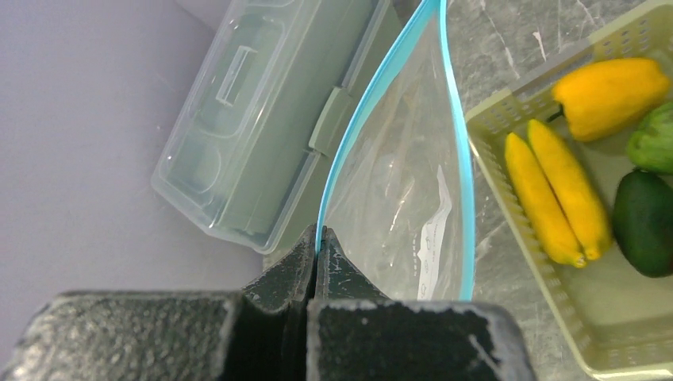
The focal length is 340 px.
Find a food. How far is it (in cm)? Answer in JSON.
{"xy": [644, 200], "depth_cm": 31.5}
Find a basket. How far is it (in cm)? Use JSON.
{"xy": [610, 305], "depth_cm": 35.9}
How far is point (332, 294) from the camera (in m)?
0.078
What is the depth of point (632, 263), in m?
0.324
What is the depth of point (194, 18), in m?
0.654
